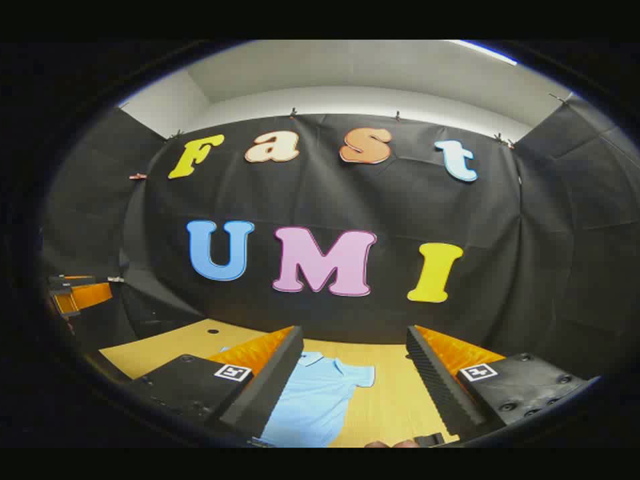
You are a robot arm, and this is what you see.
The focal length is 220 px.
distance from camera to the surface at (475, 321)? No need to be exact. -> 71 centimetres
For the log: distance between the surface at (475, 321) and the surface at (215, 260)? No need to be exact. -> 119 centimetres
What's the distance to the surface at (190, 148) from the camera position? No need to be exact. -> 81 centimetres
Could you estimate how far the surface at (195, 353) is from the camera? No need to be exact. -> 66 centimetres
